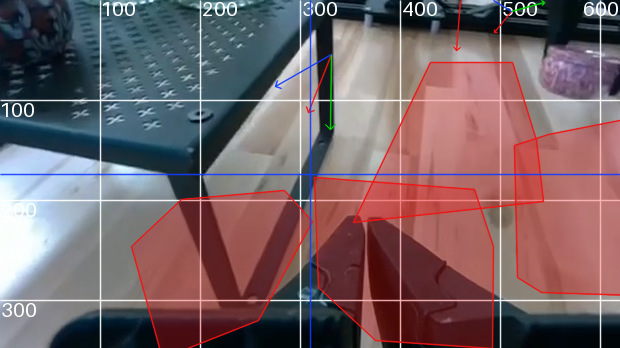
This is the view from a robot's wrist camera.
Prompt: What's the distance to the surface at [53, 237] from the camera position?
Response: 28.0 centimeters

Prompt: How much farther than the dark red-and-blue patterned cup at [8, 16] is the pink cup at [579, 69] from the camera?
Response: 15.8 centimeters

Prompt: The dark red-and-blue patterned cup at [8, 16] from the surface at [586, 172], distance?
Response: 41.8 centimeters

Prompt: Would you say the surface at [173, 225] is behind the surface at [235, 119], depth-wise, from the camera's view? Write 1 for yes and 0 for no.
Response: 1

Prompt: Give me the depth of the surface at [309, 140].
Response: 36.8 centimeters

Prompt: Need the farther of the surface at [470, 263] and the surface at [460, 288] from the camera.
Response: the surface at [470, 263]

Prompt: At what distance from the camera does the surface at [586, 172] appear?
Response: 32.2 centimeters

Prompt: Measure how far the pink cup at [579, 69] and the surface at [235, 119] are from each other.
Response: 33.9 centimeters

